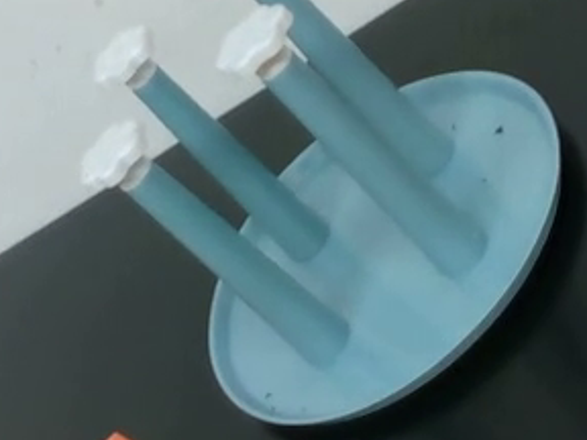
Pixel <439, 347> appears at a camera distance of 43.7 centimeters.
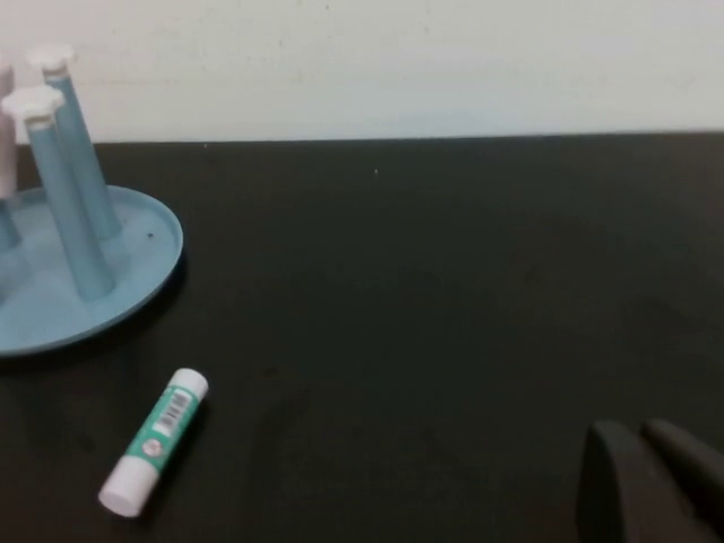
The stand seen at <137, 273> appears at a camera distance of 43.3 centimeters.
